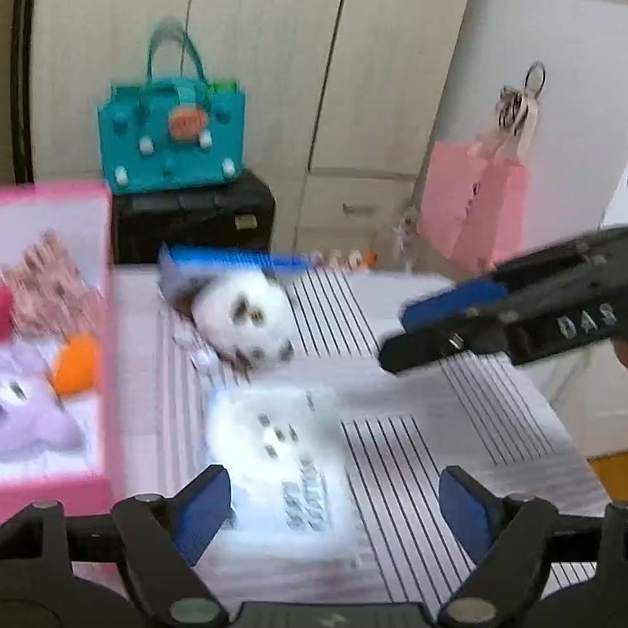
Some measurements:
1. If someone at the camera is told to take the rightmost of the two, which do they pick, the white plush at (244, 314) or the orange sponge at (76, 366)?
the white plush
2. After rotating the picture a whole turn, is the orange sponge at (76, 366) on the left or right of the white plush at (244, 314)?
left
